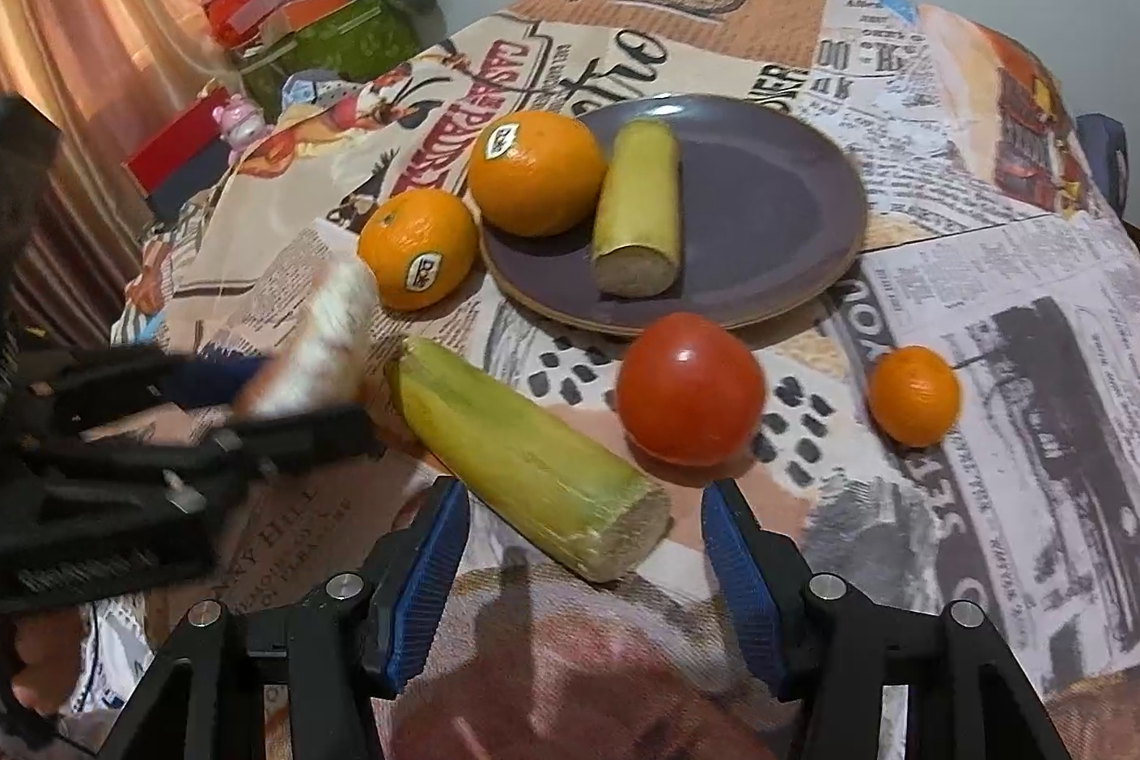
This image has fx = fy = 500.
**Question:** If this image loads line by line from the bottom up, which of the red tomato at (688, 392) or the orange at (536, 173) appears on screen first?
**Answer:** The red tomato

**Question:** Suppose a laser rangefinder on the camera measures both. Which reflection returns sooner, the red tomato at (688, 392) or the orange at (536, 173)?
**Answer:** The red tomato

